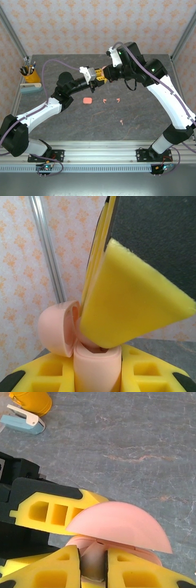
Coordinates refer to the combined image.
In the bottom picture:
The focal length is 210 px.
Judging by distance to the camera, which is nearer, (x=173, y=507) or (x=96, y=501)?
(x=96, y=501)

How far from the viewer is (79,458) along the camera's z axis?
0.56 meters

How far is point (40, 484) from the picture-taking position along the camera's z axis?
112mm

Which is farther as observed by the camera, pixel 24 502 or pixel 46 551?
pixel 46 551

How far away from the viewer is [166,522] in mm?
450

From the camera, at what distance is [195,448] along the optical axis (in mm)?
488

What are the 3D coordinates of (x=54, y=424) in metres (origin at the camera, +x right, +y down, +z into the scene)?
(-0.132, -0.198, 0.617)

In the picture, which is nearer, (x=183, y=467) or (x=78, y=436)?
(x=183, y=467)

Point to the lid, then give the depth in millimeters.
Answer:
[120, 526], 87 millimeters

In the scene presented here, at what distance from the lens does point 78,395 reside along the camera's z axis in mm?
632

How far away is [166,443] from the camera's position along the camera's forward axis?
50.9 cm

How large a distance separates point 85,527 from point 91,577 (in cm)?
2.3

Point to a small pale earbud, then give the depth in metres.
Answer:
[94,557], 0.091 metres

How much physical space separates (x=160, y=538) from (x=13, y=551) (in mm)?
90

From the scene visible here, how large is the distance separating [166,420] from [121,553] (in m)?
0.52

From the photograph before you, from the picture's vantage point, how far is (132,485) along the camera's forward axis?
19.51 inches

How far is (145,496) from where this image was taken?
47.9 centimetres

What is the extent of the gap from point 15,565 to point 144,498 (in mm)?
400

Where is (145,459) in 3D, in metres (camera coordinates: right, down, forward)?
(0.116, -0.076, 0.509)
